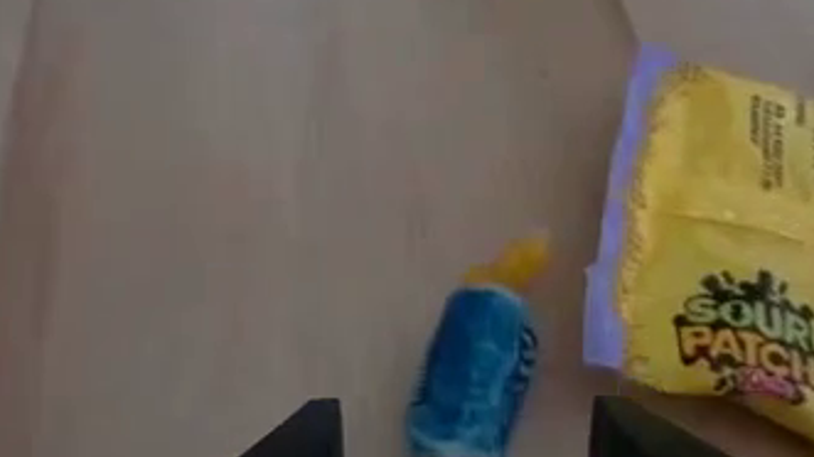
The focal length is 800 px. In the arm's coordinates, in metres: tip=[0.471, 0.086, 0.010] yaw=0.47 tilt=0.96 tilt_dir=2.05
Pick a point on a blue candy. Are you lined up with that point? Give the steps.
Blue candy: pixel (475, 379)
Where the gripper would land if lowered straight down: (447, 451)
Error right in the picture ≈ 0.005 m
Error up in the picture ≈ 0.010 m
Picture right, in the arm's axes = (cos(yaw), sin(yaw)) = (cos(0.47), sin(0.47)) = (0.892, 0.453)
Picture up, in the arm's axes = (-sin(yaw), cos(yaw)) = (-0.453, 0.892)
Move = error right * picture right + error up * picture up = 0.005 * (0.892, 0.453) + 0.010 * (-0.453, 0.892) = (0.000, 0.011) m
New position = tip + move = (0.471, 0.086) + (0.000, 0.011) = (0.471, 0.097) m
Distance to move = sqrt(0.000^2 + 0.011^2) = 0.011 m
Lined up (within 0.02 m)? 0.011 < 0.02, so yes
